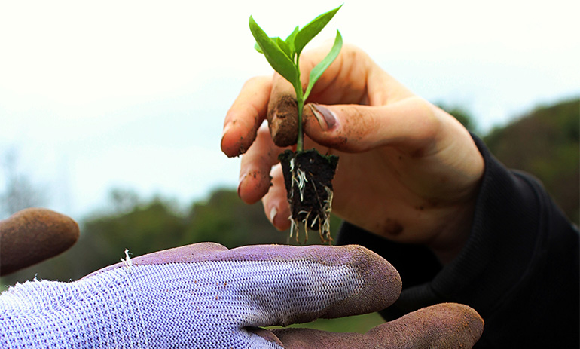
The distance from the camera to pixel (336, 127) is 22.7 cm.
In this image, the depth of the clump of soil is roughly 25.1 cm.
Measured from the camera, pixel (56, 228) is 25.1 cm away.
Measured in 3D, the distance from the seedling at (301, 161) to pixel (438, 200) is 8.7 cm.
